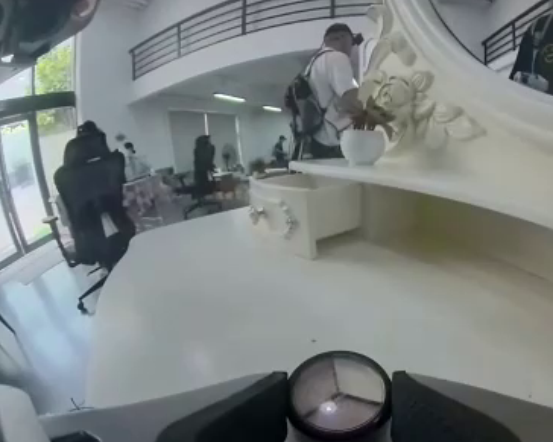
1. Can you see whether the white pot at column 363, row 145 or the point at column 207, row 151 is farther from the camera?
The point at column 207, row 151.
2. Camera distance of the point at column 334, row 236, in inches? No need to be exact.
12 inches.
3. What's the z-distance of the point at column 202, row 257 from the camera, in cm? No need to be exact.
30 centimeters.
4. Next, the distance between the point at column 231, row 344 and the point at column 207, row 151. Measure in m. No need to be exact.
3.25 meters.
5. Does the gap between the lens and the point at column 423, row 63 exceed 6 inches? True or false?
True.
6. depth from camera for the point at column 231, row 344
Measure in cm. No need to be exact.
15 centimeters.
